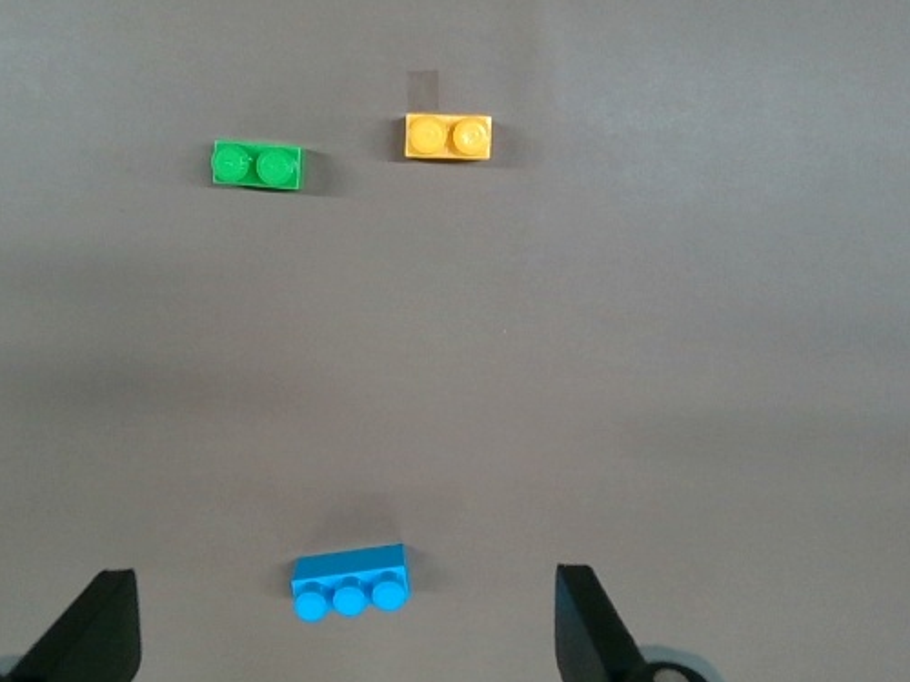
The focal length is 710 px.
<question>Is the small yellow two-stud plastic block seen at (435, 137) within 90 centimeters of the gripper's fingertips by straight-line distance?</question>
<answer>yes</answer>
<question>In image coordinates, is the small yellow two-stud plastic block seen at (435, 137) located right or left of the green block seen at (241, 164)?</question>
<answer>right</answer>
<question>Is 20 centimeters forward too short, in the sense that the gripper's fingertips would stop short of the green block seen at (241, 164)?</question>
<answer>yes</answer>
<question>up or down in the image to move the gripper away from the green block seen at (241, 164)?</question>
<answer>down</answer>
